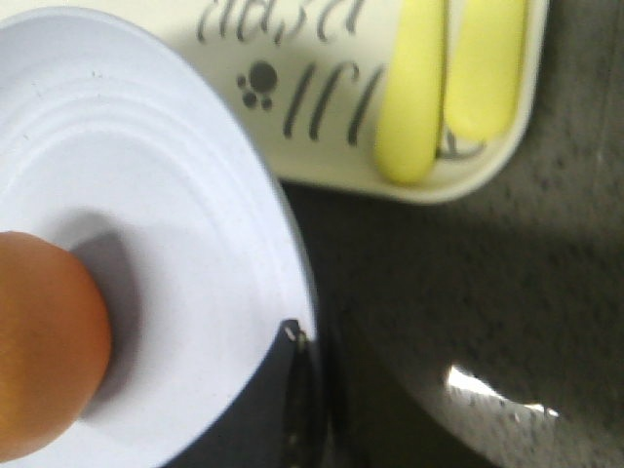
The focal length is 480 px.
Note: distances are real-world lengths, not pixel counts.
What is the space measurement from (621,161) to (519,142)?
0.030 metres

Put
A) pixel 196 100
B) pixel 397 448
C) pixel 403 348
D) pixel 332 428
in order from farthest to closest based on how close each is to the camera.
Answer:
pixel 403 348 → pixel 196 100 → pixel 332 428 → pixel 397 448

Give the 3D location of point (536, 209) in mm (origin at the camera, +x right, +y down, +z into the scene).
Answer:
(75, -5, 160)

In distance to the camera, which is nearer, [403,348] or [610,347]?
[610,347]

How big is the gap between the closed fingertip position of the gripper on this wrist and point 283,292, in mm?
21

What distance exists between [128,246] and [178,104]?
2.06 inches

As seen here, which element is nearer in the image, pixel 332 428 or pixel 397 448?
pixel 397 448

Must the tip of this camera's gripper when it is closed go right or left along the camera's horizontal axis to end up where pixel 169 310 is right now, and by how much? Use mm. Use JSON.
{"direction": "left", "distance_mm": 48}

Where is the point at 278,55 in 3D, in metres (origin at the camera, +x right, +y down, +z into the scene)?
(-0.013, -0.071, 0.204)

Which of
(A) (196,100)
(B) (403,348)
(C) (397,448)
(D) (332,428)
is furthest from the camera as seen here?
(B) (403,348)

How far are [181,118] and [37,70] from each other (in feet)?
0.195

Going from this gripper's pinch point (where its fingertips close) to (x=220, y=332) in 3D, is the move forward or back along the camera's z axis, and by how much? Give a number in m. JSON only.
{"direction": "forward", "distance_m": 0.030}

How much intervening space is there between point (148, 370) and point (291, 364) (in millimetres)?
87

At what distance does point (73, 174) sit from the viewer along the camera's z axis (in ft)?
0.554

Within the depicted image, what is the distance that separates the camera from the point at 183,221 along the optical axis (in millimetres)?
152

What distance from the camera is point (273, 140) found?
202 millimetres

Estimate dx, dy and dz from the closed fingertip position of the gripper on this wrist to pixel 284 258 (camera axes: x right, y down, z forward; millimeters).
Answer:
(-9, -22, 10)

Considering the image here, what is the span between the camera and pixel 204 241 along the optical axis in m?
0.149

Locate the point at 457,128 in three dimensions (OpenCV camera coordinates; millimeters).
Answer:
(51, -32, 164)

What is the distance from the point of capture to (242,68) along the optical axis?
0.695 feet

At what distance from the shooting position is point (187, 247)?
0.152 metres

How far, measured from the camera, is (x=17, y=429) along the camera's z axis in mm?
126

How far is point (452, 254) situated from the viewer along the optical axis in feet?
0.561

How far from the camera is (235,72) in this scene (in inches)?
8.40

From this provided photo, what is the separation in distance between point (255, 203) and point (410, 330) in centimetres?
8.1

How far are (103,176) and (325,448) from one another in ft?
0.375

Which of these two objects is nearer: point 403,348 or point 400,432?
point 400,432
